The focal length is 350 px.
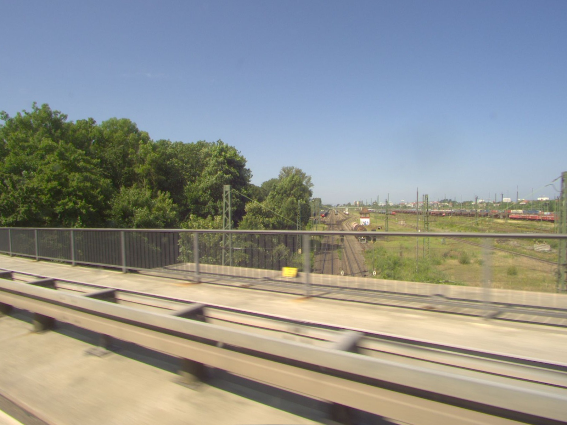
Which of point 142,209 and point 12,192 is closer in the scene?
point 12,192

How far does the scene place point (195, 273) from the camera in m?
7.69

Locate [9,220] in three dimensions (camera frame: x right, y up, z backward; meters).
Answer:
(-20.45, -0.53, -25.18)

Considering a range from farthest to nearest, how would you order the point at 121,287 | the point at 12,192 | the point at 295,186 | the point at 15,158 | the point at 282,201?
1. the point at 295,186
2. the point at 282,201
3. the point at 15,158
4. the point at 12,192
5. the point at 121,287

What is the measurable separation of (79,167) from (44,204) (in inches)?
498

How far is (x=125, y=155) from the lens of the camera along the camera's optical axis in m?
60.1

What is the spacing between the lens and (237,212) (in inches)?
2643

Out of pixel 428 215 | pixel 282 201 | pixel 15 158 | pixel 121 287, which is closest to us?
pixel 121 287

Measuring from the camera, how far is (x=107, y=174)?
1995 inches

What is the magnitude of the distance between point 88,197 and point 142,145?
2003 cm

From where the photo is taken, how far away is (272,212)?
44612mm

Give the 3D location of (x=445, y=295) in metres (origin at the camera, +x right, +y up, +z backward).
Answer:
(15.60, -7.78, -34.08)

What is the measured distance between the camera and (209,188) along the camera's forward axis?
2517 inches

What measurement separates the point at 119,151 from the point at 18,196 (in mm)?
25647

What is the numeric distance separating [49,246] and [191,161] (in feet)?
204

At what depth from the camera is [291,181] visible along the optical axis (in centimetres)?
7585

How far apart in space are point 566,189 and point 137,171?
48.2 m

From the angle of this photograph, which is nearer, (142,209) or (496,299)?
(496,299)

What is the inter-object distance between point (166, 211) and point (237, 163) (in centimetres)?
2242

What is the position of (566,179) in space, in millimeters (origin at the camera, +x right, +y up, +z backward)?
(13882, 1561, -17653)

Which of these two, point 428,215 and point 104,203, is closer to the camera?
point 104,203

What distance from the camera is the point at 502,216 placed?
59.2 ft

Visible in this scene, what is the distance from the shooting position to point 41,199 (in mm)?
27146
